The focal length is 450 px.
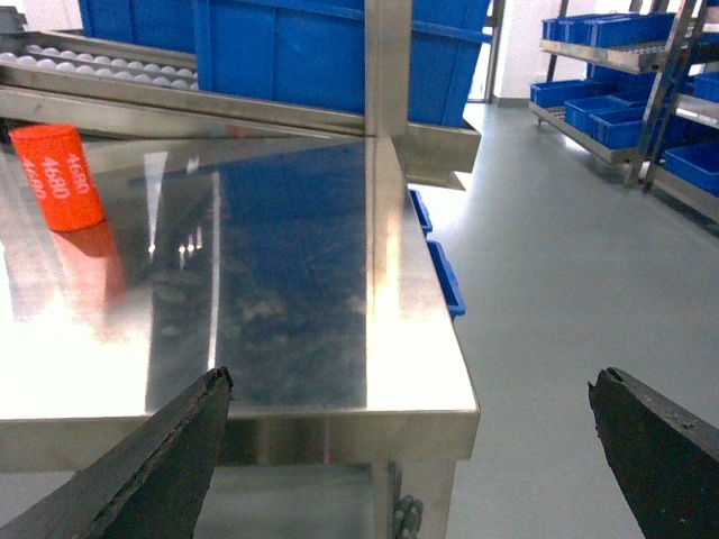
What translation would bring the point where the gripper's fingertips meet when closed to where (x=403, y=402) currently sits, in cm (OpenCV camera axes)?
(1.0, 4.0, 12.6)

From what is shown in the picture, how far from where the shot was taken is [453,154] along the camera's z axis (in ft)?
2.516

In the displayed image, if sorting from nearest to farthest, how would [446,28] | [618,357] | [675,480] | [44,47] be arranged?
[675,480], [446,28], [44,47], [618,357]

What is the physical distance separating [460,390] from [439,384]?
0.011 metres

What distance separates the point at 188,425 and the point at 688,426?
0.291 ft

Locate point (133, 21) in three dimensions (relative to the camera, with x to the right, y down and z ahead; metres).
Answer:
(-0.576, -0.637, 1.103)

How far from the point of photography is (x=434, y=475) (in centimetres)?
26.7

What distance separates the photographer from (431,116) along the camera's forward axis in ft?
2.508

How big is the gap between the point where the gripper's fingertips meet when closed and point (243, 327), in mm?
198

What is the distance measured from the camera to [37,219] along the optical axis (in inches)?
16.70

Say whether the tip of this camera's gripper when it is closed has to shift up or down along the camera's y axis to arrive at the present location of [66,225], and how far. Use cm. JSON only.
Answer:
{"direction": "up", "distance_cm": 7.1}

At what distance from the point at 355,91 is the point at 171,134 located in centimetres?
30.3

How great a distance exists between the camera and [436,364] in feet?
0.822

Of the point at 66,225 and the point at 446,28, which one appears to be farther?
the point at 446,28

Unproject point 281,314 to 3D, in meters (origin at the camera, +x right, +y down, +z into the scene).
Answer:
(-0.055, 0.023, 0.291)

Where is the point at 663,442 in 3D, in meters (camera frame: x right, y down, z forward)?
(0.052, 0.029, 0.078)

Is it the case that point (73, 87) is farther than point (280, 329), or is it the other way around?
point (73, 87)

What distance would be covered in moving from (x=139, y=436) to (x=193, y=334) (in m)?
0.207

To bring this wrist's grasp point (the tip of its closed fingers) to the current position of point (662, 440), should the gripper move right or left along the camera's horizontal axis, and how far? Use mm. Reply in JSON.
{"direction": "right", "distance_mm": 43}

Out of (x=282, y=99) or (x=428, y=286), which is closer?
(x=428, y=286)

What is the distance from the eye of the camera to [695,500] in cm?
7.2

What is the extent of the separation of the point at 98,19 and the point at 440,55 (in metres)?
0.909

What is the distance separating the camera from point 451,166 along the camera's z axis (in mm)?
781

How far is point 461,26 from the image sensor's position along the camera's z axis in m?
0.697

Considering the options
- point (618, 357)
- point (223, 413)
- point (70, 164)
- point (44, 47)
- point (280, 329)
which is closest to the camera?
point (223, 413)

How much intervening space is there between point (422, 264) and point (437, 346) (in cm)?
10.2

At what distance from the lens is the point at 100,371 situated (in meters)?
0.247
